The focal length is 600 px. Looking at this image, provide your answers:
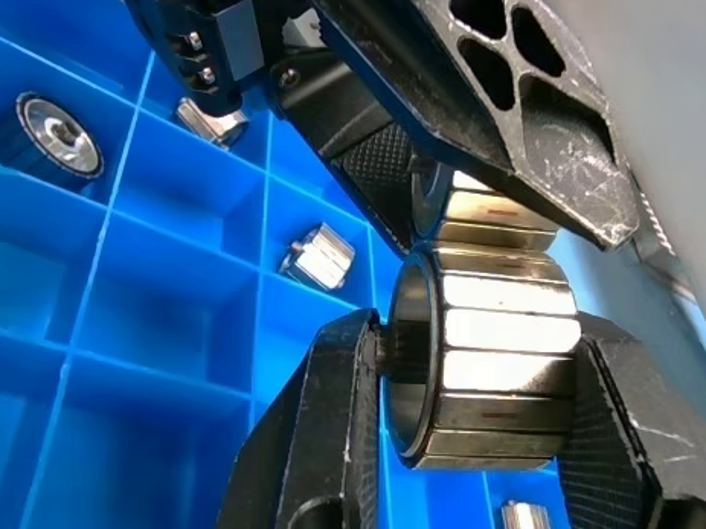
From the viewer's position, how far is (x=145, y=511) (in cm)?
18.1

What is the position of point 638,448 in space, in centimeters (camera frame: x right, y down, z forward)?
(3.1, 2.0, 6.4)

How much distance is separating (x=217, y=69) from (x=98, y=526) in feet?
0.43

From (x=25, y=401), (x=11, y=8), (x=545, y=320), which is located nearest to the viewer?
(x=545, y=320)

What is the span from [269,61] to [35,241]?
0.12 metres

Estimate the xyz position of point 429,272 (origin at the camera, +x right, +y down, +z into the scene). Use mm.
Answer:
(11, 1, 90)

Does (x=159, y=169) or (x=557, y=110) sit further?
(x=159, y=169)

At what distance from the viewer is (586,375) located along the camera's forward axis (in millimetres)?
79

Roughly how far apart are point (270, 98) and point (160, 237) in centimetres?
9.2

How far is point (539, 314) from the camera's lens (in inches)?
3.35

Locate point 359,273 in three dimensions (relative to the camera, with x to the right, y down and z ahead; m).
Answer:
(0.003, 0.004, 0.268)

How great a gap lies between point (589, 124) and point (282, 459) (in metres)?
0.06

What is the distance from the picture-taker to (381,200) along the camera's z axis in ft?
0.42

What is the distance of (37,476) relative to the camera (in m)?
0.14

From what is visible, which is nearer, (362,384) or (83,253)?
(362,384)

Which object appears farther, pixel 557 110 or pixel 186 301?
pixel 186 301

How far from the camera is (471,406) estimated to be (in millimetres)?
81

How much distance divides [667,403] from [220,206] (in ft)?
0.69

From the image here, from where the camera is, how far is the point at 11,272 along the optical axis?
189mm

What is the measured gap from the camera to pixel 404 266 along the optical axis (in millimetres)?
101

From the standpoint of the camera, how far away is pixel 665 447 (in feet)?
0.21

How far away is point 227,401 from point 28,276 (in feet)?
0.24

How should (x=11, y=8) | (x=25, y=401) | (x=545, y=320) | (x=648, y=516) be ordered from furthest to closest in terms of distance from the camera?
(x=11, y=8) > (x=25, y=401) > (x=545, y=320) > (x=648, y=516)
